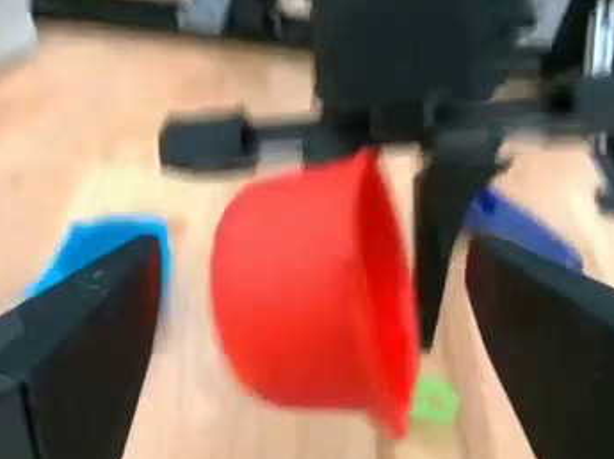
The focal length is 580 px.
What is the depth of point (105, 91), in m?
0.57
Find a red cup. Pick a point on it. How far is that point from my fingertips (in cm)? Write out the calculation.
Where the fingertips would meet: pixel (310, 268), depth ≈ 11.0 cm
Red cup: pixel (314, 292), depth ≈ 14.6 cm
Forward = object depth − fingertip depth = 14.6 − 11.0 = 3.6 cm
Right of the fingertips ≈ 0.4 cm
Down from the fingertips ≈ 1.2 cm
Straight-line distance = √(forward² + right² + down²) = √(3.6² + 0.4² + 1.2²) = 3.8 cm
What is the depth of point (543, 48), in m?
0.68
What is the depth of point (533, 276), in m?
0.09
